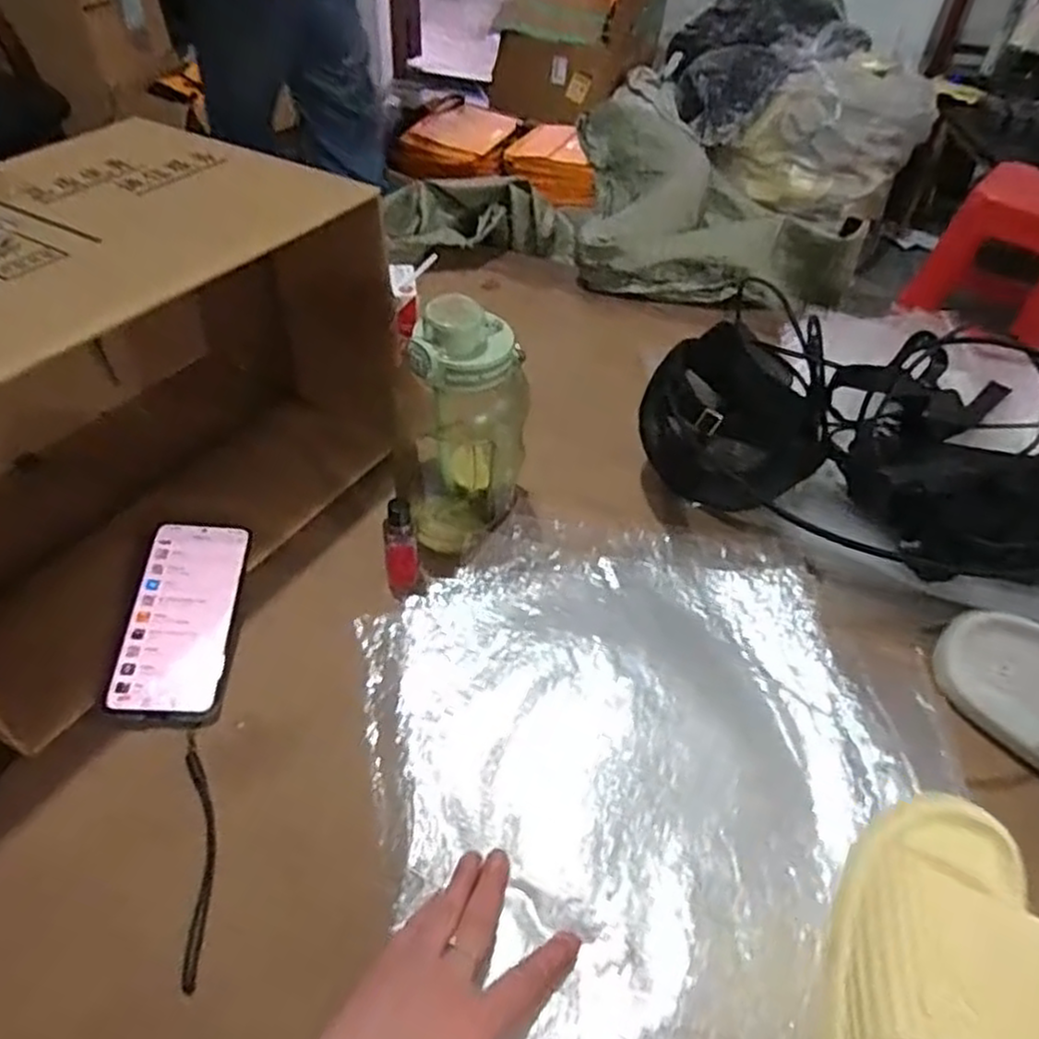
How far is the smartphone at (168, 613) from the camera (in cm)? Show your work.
Edges: (207, 525), (159, 724)
Actual span across the line of sight ≈ 15.8 cm
Span in pixels = √((207 − 159)² + (724 − 525)²) = 205 px
Focal length ≈ 730 px
Distance = focal length × actual span ÷ span in pixels = 730 × 15.8 ÷ 205 = 56.3 cm
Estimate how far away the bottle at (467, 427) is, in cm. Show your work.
Edges: (451, 293), (461, 559)
Actual span across the line of sight ≈ 21.5 cm
Span in pixels = √((461 − 451)² + (559 − 293)²) = 266 px
Distance = focal length × actual span ÷ span in pixels = 730 × 21.5 ÷ 266 = 59.0 cm
